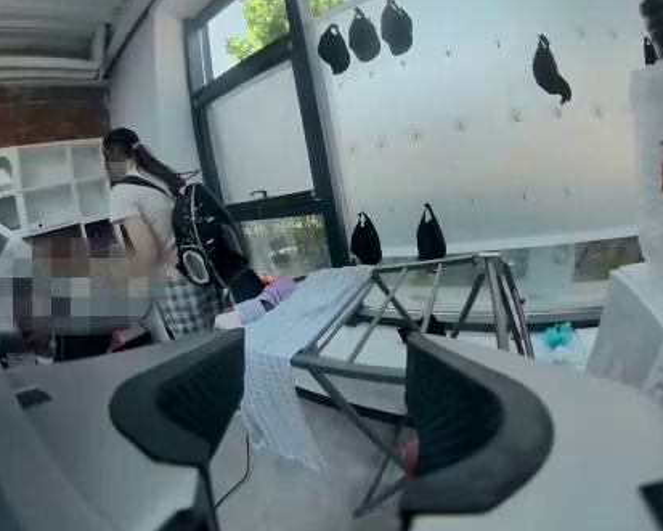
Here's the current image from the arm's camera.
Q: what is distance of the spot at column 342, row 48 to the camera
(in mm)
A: Approximately 830 mm
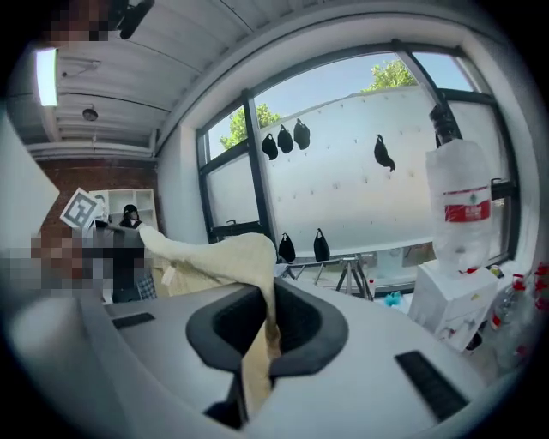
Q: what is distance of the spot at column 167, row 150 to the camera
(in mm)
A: Approximately 1616 mm
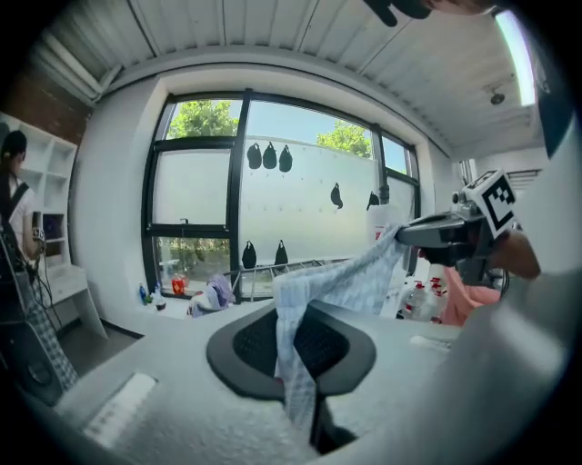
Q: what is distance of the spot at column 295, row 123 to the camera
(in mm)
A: Approximately 1288 mm
